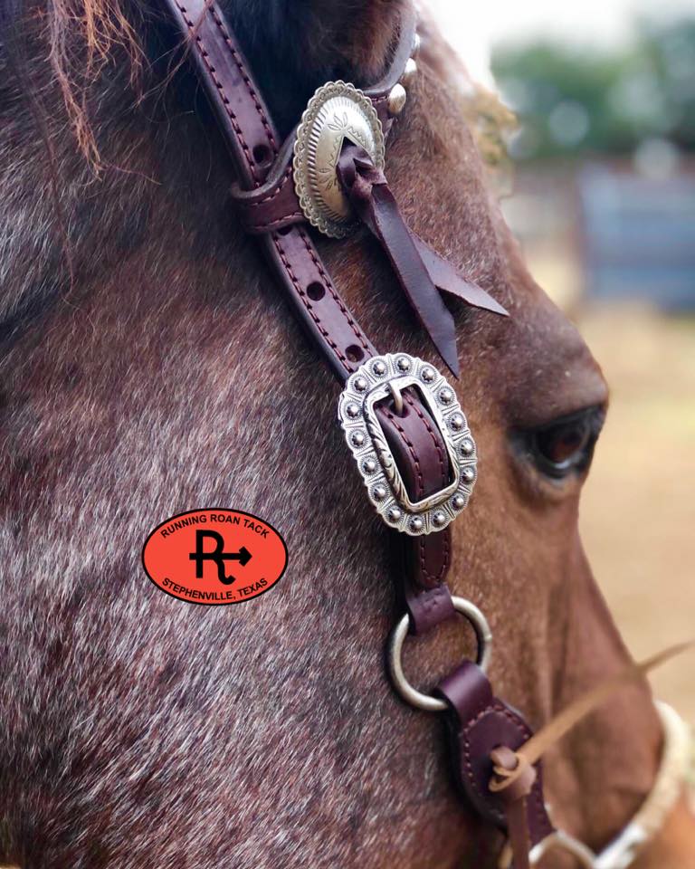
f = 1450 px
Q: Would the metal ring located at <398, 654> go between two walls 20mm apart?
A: no
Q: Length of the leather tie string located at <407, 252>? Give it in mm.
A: 82mm
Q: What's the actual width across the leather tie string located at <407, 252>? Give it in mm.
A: 12mm
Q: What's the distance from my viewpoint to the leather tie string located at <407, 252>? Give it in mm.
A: 467mm
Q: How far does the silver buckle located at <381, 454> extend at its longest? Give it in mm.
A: 58mm
